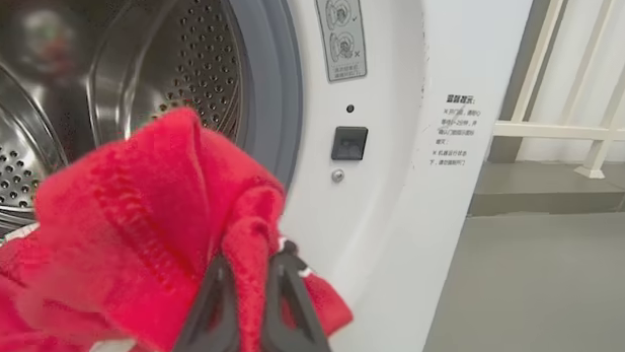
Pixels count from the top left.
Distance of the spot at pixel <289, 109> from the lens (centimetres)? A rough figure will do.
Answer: About 29 cm from the camera.
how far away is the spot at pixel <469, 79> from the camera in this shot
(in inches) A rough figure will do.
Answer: Approximately 12 in.
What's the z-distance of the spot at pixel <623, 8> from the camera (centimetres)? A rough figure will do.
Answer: It's roughly 157 cm from the lens.
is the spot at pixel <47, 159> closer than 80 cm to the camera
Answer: Yes.
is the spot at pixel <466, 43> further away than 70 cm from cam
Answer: No.
